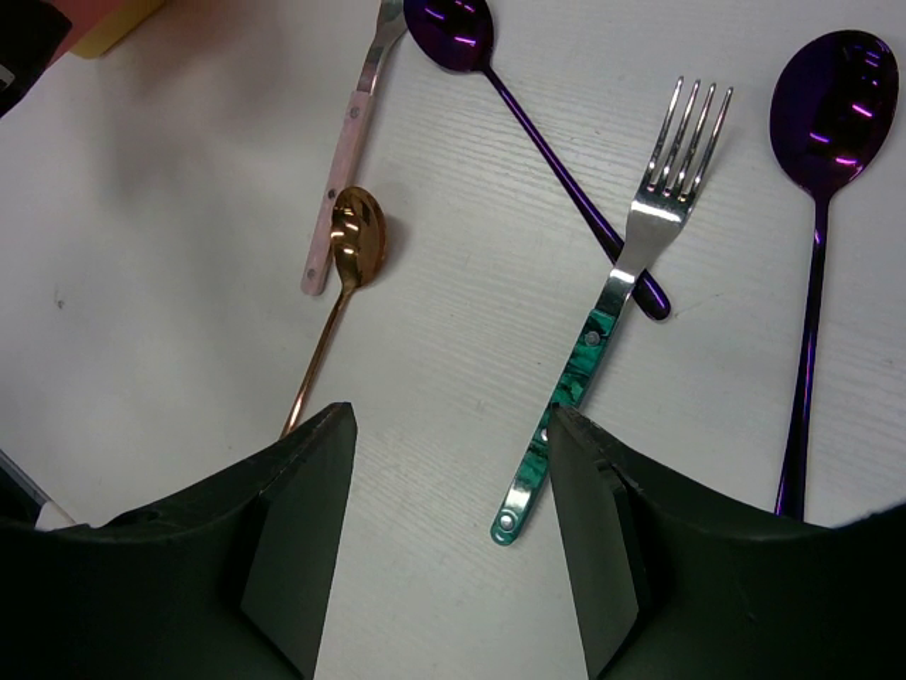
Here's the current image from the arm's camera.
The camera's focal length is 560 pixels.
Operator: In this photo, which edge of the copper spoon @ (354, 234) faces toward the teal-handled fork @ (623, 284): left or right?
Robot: right
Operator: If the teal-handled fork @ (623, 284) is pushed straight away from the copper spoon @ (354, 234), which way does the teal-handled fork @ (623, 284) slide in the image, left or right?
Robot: right
